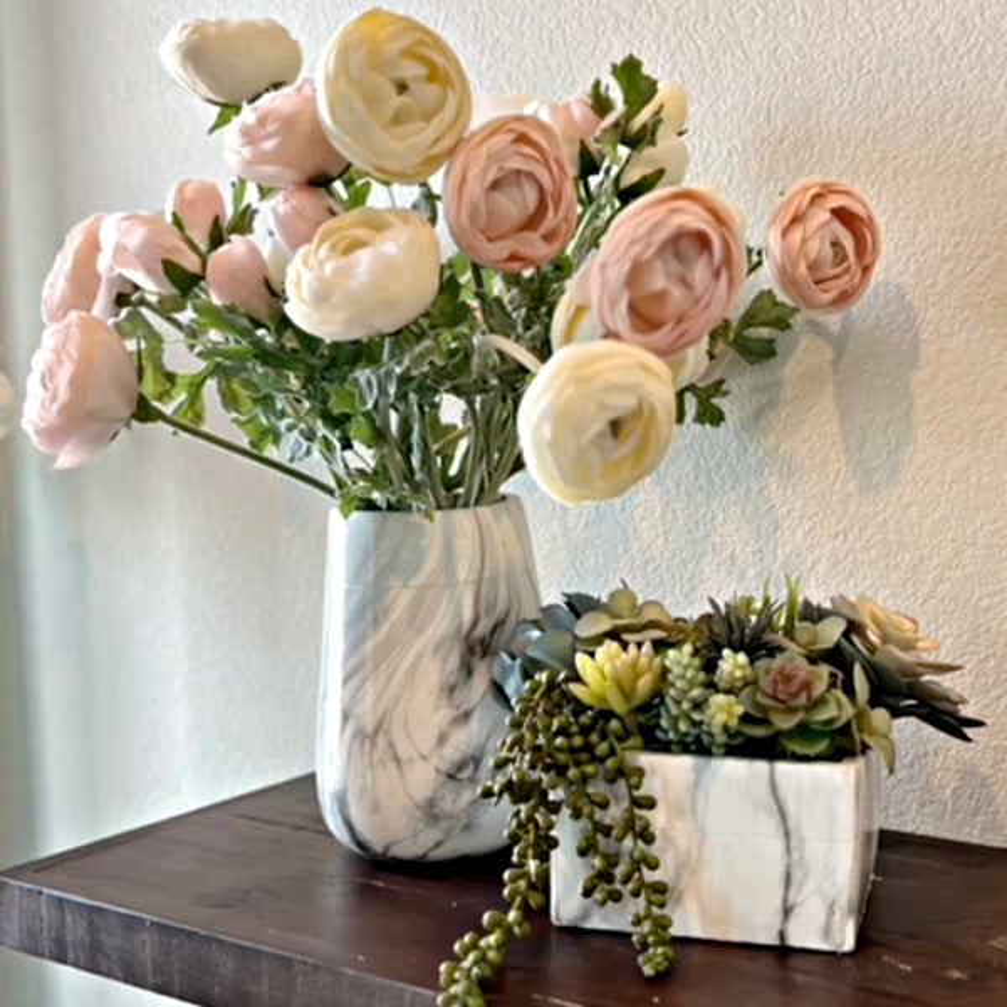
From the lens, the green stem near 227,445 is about 119 cm away.
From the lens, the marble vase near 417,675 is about 118 cm away.
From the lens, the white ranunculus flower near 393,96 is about 105 cm away.
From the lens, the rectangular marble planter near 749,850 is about 105 cm away.
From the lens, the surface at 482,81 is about 139 cm away.
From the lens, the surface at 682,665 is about 107 cm away.
